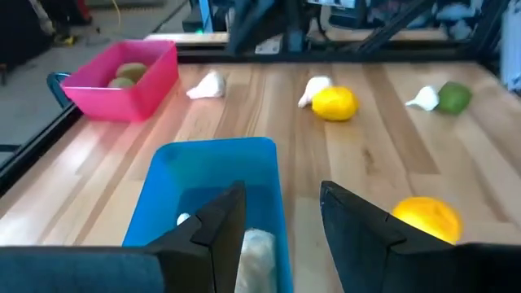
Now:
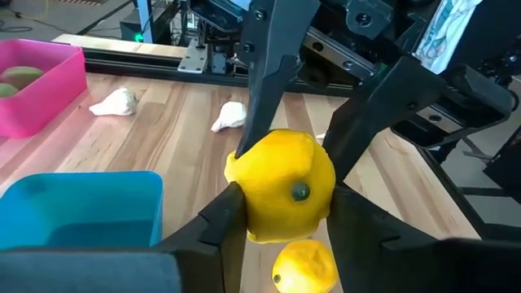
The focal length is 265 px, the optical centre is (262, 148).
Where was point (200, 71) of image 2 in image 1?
[277, 51]
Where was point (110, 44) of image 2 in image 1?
[191, 36]
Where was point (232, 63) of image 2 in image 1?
[307, 40]
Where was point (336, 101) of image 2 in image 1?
[421, 67]
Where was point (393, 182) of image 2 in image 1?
[505, 145]
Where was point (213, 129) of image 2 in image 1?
[300, 104]
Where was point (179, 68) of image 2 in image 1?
[256, 51]
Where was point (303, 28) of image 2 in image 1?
moved
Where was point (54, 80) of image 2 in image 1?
[158, 71]
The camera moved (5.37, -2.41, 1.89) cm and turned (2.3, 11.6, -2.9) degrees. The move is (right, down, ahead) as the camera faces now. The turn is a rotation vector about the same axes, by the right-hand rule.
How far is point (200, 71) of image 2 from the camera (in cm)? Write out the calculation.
Match in image 1: (277, 51)
Lens distortion: small
Corrected for the turn = (277, 51) rotated by (-2.3, -11.6, 2.9) degrees = (228, 62)
Disparity in x = 228 − 200 = 28 px
Pixels from centre = 228 − 262 = -34 px
Depth = (focal length × move right − pixels from centre × move ahead) ÷ disparity = (265 × 5.37 − (-34) × 1.89) ÷ 28 = (1423.05 − (-64.26)) ÷ 28 = 1487.31 ÷ 28 = 53.1 cm
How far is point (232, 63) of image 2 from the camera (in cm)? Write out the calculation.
Match in image 1: (307, 40)
Lens distortion: small
Corrected for the turn = (307, 40) rotated by (-2.3, -11.6, 2.9) degrees = (258, 55)
Disparity in x = 258 − 232 = 26 px
Pixels from centre = 258 − 262 = -4 px
Depth = (focal length × move right − pixels from centre × move ahead) ÷ disparity = (265 × 5.37 − (-4) × 1.89) ÷ 26 = (1423.05 − (-7.56)) ÷ 26 = 1430.61 ÷ 26 = 55.0 cm
